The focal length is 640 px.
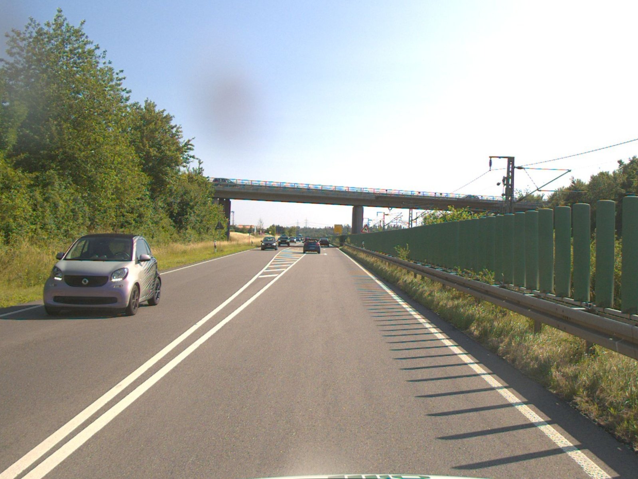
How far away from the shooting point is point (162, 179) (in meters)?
44.9

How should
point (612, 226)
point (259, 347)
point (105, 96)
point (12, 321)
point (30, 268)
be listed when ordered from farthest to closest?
point (105, 96) > point (30, 268) > point (12, 321) > point (259, 347) > point (612, 226)

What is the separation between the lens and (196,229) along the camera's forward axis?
6279cm

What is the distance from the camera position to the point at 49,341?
9.59 metres

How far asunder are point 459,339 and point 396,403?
4.31 metres

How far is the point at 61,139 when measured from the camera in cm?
2894

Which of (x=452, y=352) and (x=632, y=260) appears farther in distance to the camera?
(x=452, y=352)

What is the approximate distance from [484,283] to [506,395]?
225 inches

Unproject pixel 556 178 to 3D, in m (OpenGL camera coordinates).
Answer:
(16.28, 3.99, -43.42)

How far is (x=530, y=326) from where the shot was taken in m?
10.4

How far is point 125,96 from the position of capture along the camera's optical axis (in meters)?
30.5

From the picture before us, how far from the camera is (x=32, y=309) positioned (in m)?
13.6

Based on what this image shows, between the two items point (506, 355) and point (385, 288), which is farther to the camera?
point (385, 288)

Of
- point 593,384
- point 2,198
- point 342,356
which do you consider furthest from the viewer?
point 2,198

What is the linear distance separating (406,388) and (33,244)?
2117cm

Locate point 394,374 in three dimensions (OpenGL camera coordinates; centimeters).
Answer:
(88, -150, -750)

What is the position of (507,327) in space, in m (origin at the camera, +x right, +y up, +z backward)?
(3.00, -1.33, -10.14)

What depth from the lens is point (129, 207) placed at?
40416 millimetres

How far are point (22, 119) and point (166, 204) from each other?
2082 cm

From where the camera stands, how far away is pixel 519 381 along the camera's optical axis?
715 centimetres

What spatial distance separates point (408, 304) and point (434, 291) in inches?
111

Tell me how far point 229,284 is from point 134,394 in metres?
14.9

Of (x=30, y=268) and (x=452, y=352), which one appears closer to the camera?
(x=452, y=352)
